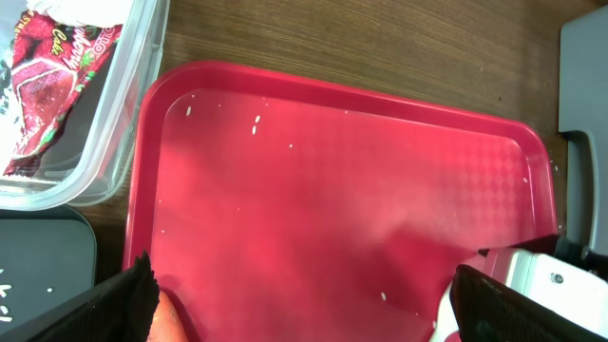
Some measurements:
**Question:** What's the straight-line gap from fingertip to the red tray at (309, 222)? Give it in millimetres. No need to be exact. Reply in plain English.
**Answer:** My estimate: 147 millimeters.

